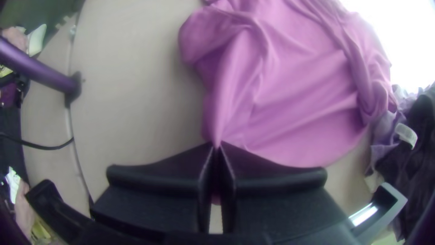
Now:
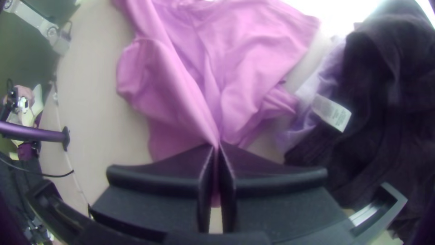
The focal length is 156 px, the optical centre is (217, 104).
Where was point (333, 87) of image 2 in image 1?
[406, 122]
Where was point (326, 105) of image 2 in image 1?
[408, 131]
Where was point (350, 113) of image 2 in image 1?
[417, 139]
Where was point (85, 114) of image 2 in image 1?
[129, 62]
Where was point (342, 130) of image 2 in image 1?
[414, 147]
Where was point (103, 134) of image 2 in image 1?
[167, 102]
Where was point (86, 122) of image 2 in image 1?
[128, 74]
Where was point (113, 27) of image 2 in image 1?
out of view
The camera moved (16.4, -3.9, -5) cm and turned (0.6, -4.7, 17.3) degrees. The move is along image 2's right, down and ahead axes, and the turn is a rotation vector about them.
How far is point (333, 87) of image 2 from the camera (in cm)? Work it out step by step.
In image 1: (406, 122)
Lens distortion: too large to triangulate
Estimated depth ≈ 11.1 cm
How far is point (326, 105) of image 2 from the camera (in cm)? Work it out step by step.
In image 1: (408, 131)
Lens distortion: too large to triangulate
Estimated depth ≈ 10.1 cm
